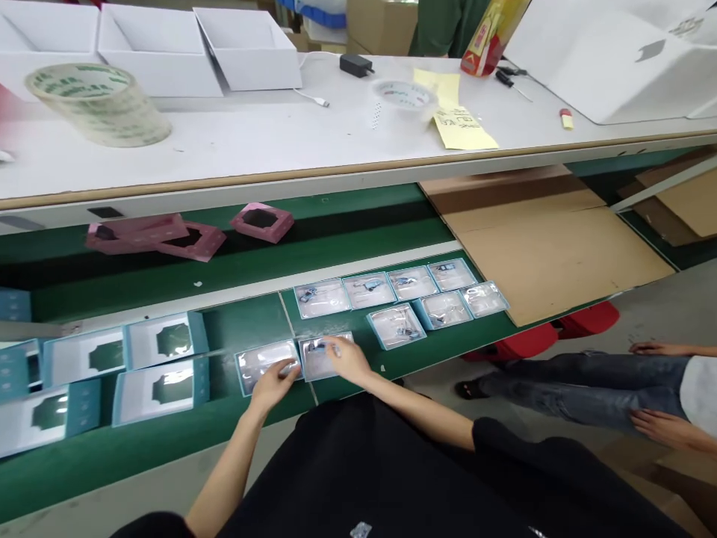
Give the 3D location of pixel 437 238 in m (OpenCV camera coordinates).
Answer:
(0.296, -0.152, 0.848)

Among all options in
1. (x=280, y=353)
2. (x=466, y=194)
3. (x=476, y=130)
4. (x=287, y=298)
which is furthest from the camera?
(x=466, y=194)

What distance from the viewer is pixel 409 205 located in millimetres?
879

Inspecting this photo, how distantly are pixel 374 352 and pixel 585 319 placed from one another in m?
1.24

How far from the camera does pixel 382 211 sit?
86.3cm

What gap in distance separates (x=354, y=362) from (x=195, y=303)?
512 millimetres

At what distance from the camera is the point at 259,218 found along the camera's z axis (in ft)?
2.41

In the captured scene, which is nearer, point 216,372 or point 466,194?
point 216,372

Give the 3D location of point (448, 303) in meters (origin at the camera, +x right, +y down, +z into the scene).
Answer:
(0.281, 0.142, 0.706)

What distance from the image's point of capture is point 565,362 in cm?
100.6

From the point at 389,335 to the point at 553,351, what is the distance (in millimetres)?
1979

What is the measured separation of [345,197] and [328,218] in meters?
0.15

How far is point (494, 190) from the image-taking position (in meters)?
0.97

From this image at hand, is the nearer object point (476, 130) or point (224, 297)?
point (476, 130)

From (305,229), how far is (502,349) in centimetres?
109.4

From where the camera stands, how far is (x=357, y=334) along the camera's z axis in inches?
26.29

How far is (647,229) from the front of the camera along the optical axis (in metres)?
1.04

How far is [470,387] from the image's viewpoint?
1.26 m

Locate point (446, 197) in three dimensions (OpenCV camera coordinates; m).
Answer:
(0.360, -0.383, 0.921)

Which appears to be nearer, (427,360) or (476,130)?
(476,130)

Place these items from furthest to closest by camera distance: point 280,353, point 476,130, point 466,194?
point 466,194 > point 280,353 > point 476,130

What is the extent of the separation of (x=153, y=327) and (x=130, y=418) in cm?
25.5

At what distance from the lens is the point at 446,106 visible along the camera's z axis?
408mm
